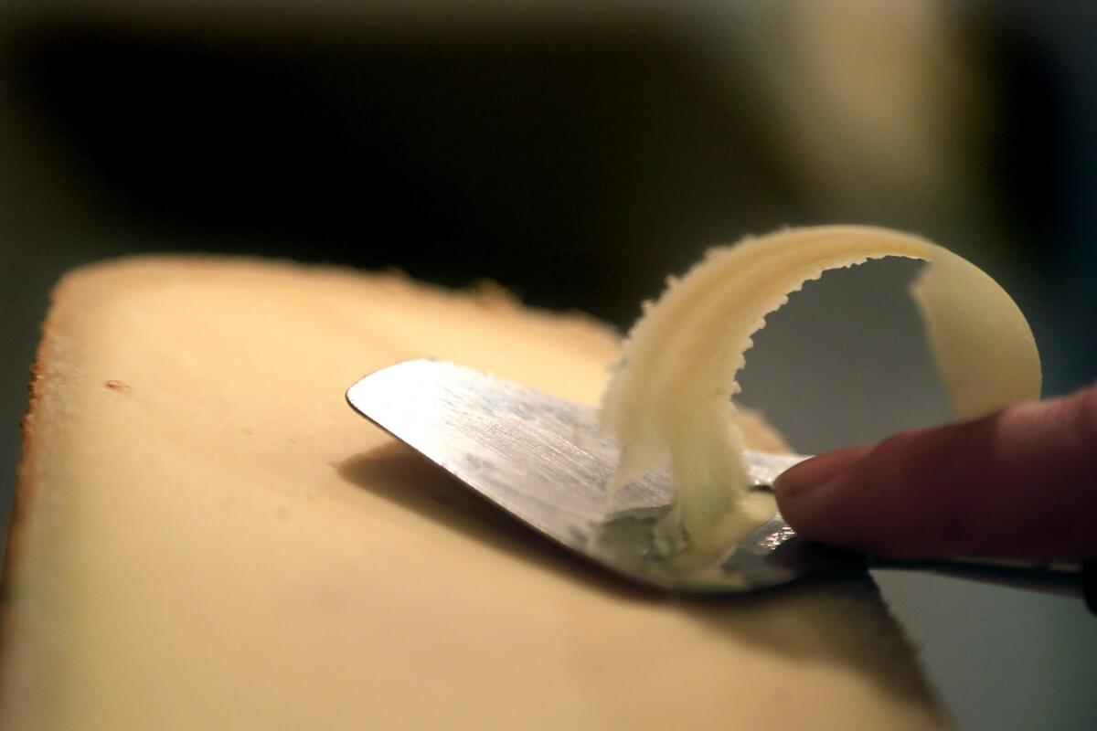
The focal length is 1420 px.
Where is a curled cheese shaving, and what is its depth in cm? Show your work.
Pixel: (717, 341)
Endpoints: (604, 429), (996, 285)
Apparent span = √((996 − 604)² + (429 − 285)²) = 418 px
Physical span ≈ 4.9 cm
Depth = focal length × physical span ÷ apparent span = 1420 × 4.9 ÷ 418 = 16.6 cm
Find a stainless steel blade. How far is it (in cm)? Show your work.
Pixel: (566, 473)
Endpoints: (360, 381), (856, 566)
Apparent span = √((856 − 360)² + (566 − 381)²) = 529 px
Physical span ≈ 6.2 cm
Depth = focal length × physical span ÷ apparent span = 1420 × 6.2 ÷ 529 = 16.6 cm
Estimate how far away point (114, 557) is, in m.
0.15
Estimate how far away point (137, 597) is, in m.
0.15
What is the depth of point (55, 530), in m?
0.15
